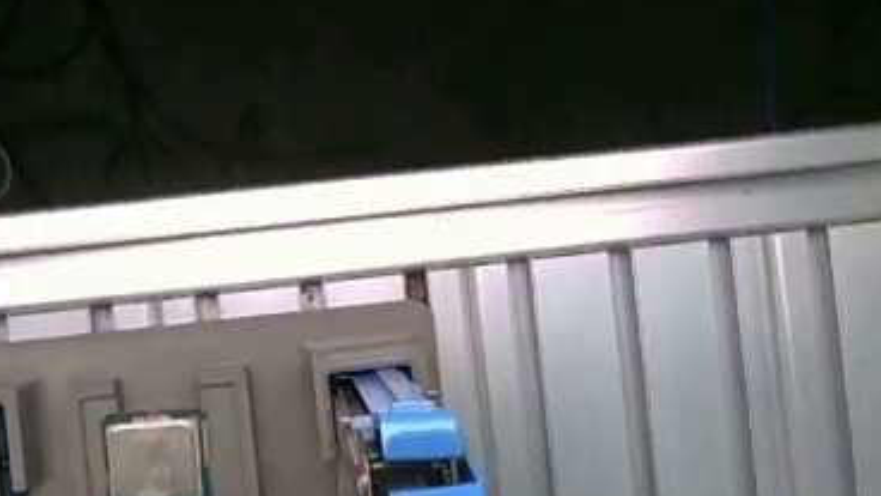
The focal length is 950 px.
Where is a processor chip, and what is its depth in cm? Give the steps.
Position in the image: (154, 451)
Opposite edges: (108, 467), (204, 460)
Size in pixels = sqrt((204 - 108)^2 + (467 - 460)^2) = 96 px
Real size: about 3.4 cm
Distance from the camera = focal length * real size / size in pixels = 950 * 3.4 / 96 = 33.6 cm
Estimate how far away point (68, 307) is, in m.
0.36
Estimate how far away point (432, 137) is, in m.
1.20
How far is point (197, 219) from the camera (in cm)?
35.9
